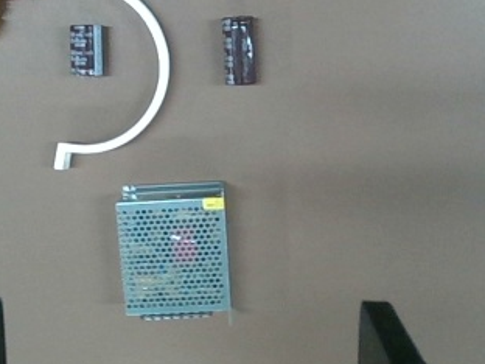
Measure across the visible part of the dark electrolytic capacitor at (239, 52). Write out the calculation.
Actual span ≈ 6.2 cm
Endpoints: (237, 16), (241, 84)
Span in pixels = √((241 − 237)² + (84 − 16)²) = 68 px
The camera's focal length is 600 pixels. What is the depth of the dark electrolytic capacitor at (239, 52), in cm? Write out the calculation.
Depth = focal length × actual span ÷ span in pixels = 600 × 6.2 ÷ 68 = 54.7 cm
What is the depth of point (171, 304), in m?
0.565
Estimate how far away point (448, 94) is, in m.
0.571
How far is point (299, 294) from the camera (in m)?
0.597
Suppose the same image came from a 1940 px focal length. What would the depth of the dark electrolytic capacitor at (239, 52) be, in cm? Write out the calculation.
Depth = focal length × actual span ÷ span in pixels = 1940 × 6.2 ÷ 68 = 176.9 cm
